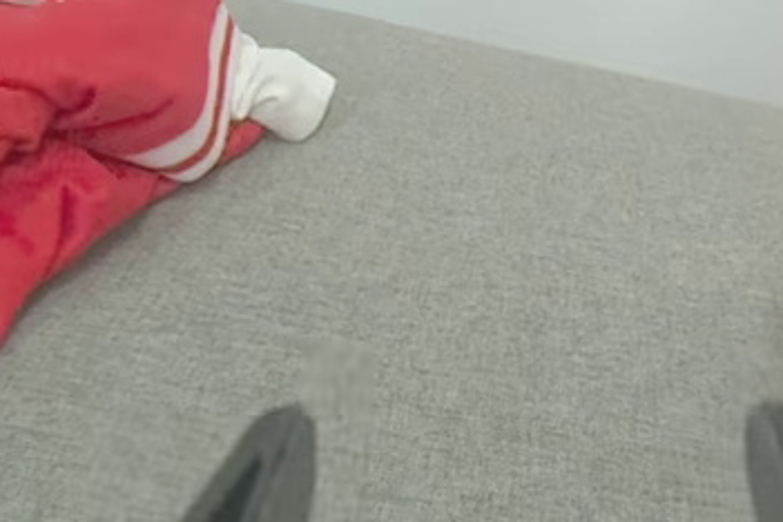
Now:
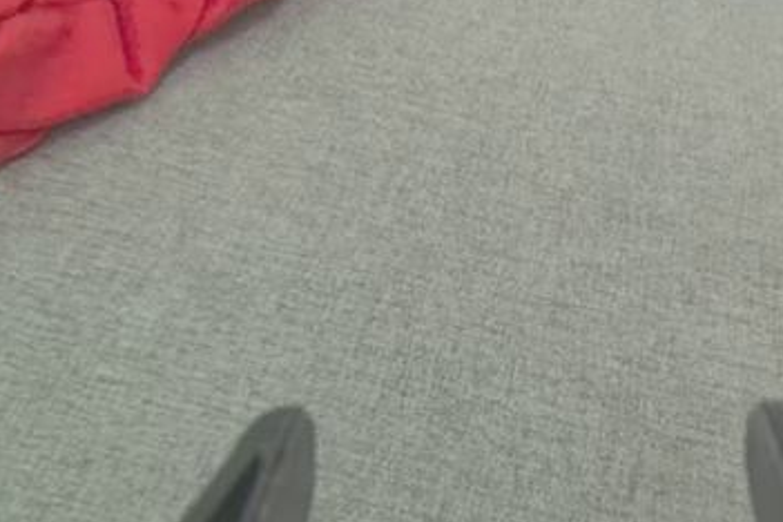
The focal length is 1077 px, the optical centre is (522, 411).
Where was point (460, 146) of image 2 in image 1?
[339, 369]
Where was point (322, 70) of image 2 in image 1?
[190, 294]
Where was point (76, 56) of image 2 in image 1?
out of view
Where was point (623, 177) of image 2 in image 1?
[511, 387]
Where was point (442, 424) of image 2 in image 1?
out of view
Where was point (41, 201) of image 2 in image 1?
out of view
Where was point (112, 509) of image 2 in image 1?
out of view
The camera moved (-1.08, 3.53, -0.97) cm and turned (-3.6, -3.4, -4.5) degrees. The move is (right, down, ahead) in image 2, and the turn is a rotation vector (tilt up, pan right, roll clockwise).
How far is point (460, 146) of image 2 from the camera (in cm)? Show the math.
Same point in image 1: (339, 369)
Lens distortion: small
With the camera's turn undone = (339, 369) rotated by (3.6, 3.4, 4.5) degrees = (410, 290)
Parallax in y = 290 - 146 = 144 px
Pixels from centre = 290 - 411 = -121 px
Depth = (focal length * move down - pixels from centre * move ahead) / parallax = (1077 * 3.53 - (-121) * (-0.97)) / 144 = (3801.81 - 117.37) / 144 = 3684.44 / 144 = 25.6 cm
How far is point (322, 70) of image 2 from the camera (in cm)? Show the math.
Same point in image 1: (190, 294)
Lens distortion: small
With the camera's turn undone = (190, 294) rotated by (3.6, 3.4, 4.5) degrees = (269, 204)
Parallax in y = 204 - 70 = 134 px
Pixels from centre = 204 - 411 = -207 px
Depth = (focal length * move down - pixels from centre * move ahead) / parallax = (1077 * 3.53 - (-207) * (-0.97)) / 134 = (3801.81 - 200.79) / 134 = 3601.02 / 134 = 26.9 cm
